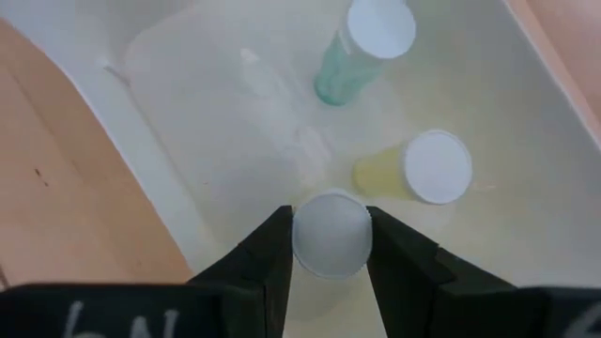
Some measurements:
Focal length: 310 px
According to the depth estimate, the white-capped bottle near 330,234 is 9.6cm from the camera.
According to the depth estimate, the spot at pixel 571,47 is 19.7cm from the camera.
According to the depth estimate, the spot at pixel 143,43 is 16.1cm from the camera.
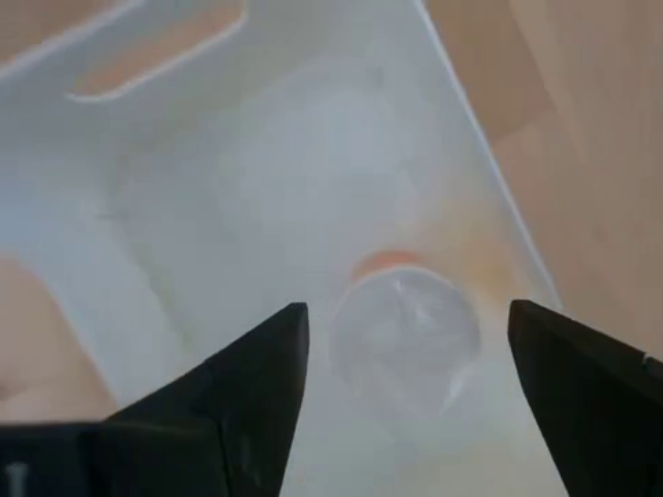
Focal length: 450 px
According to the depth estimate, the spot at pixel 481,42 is 18.4cm from the camera.
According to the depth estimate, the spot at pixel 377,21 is 18.6cm from the camera.
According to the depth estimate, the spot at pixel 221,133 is 19.7cm from the camera.
